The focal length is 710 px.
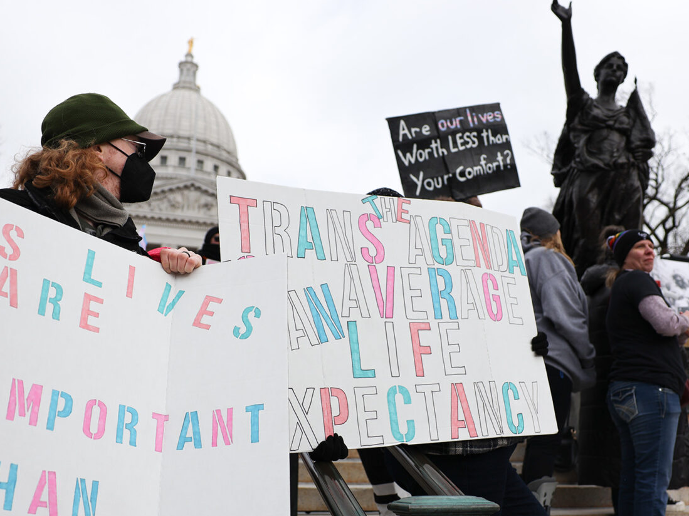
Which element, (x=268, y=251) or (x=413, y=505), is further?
(x=268, y=251)

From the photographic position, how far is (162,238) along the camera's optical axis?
63.5m

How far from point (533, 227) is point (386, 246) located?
1608 mm

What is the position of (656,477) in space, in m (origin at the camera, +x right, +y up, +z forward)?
(1.65, -1.16, 3.64)

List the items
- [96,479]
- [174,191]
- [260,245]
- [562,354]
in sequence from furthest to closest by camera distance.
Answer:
[174,191] > [562,354] > [260,245] > [96,479]

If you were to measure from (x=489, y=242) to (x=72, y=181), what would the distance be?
1800mm

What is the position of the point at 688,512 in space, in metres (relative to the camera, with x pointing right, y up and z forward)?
(2.50, -1.86, 5.01)

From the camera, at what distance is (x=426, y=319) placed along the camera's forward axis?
278cm

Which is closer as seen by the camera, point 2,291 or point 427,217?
point 2,291

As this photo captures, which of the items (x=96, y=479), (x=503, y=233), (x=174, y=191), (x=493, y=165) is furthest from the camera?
(x=174, y=191)

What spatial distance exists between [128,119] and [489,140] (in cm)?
431

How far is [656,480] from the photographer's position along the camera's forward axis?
3.64 metres

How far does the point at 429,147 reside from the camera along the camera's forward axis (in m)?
6.05

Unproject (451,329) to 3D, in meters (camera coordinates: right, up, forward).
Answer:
(0.43, -0.29, 2.81)

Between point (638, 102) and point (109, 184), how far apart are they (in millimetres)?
5821

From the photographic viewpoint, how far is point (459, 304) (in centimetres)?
290

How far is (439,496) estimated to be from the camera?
6.34 ft

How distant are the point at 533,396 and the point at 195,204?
66.3 m

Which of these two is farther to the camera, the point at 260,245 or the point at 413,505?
the point at 260,245

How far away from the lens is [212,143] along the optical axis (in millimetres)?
80116

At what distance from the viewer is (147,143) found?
2452mm

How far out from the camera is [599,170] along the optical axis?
21.8 feet

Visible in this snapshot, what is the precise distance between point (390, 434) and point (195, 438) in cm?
84
